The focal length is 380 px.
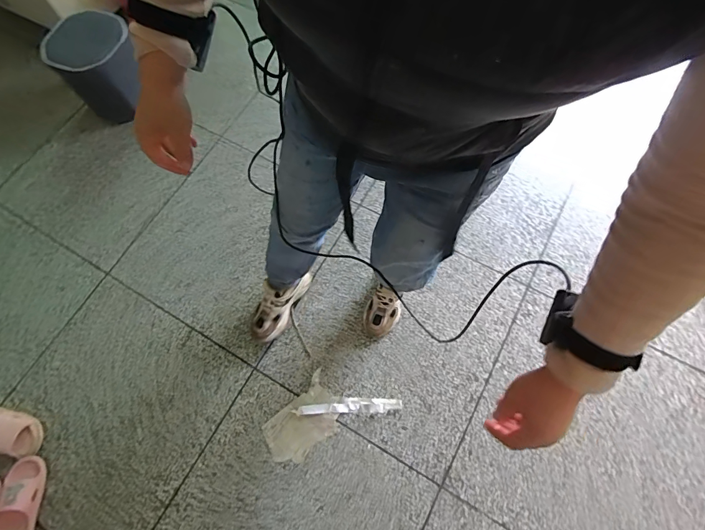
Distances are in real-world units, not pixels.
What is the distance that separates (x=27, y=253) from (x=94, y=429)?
0.636 metres

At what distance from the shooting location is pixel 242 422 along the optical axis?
1.070 metres

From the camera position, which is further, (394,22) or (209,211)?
(209,211)

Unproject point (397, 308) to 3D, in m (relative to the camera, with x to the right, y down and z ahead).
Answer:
(0.130, 0.128, 1.129)

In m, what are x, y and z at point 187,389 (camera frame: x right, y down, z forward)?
(-0.483, 0.363, 1.101)

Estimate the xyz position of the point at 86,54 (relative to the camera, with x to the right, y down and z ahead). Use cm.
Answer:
(-85.6, -67.4, 118.8)

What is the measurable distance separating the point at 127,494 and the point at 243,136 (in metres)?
1.181

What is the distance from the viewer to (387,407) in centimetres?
107.7

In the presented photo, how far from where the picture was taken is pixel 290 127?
0.582m

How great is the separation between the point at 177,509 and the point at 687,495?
130.5 centimetres

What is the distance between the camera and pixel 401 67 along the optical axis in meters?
0.204

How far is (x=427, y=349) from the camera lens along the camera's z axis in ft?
3.746

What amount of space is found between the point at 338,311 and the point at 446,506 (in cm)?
58.6

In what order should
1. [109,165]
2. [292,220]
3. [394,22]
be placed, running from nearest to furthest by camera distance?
1. [394,22]
2. [292,220]
3. [109,165]

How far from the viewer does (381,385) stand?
110.2cm

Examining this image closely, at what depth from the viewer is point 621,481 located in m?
1.018

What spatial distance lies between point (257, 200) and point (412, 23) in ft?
3.857

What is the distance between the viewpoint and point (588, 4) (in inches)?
6.05

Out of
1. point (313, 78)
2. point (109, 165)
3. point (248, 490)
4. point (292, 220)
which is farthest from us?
point (109, 165)

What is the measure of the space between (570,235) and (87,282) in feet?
5.208

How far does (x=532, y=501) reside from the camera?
1.009 meters

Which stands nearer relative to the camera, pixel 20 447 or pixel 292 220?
pixel 292 220
